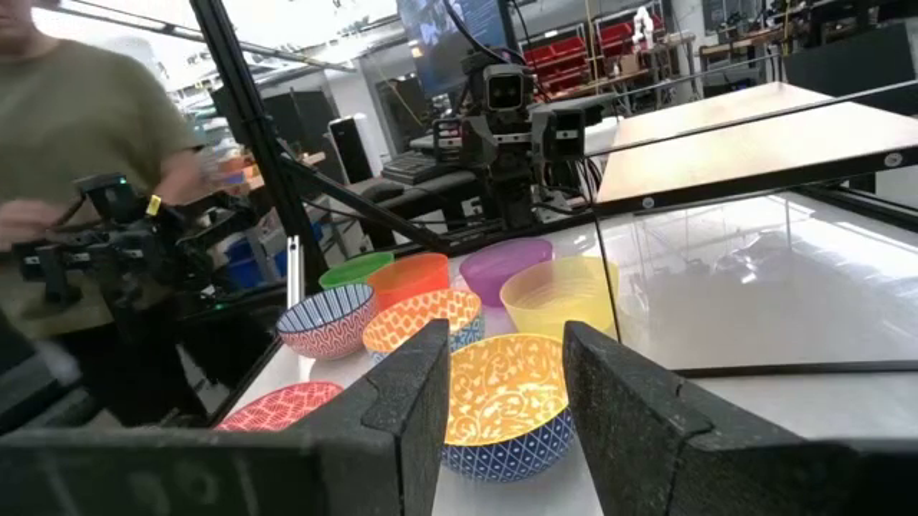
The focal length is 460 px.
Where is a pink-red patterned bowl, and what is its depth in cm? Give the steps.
Position in the image: (320, 327)
Opposite edges: (284, 340), (376, 310)
Size in pixels = sqrt((376 - 284)^2 + (340 - 310)^2) = 97 px
Actual size ≈ 11.5 cm
Distance = focal length * actual size / size in pixels = 460 * 11.5 / 97 = 54.5 cm
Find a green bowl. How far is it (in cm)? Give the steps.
Position in the image: (362, 265)
Opposite edges: (322, 285), (394, 256)
Size in pixels = sqrt((394 - 322)^2 + (285 - 256)^2) = 78 px
Actual size ≈ 12.6 cm
Distance = focal length * actual size / size in pixels = 460 * 12.6 / 78 = 74.3 cm
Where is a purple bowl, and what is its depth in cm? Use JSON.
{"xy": [492, 265], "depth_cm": 62.0}
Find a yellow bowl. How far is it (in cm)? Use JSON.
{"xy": [531, 430], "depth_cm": 27.4}
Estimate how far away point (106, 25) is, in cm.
323.9
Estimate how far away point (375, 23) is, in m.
4.20
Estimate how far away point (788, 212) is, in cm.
61.4
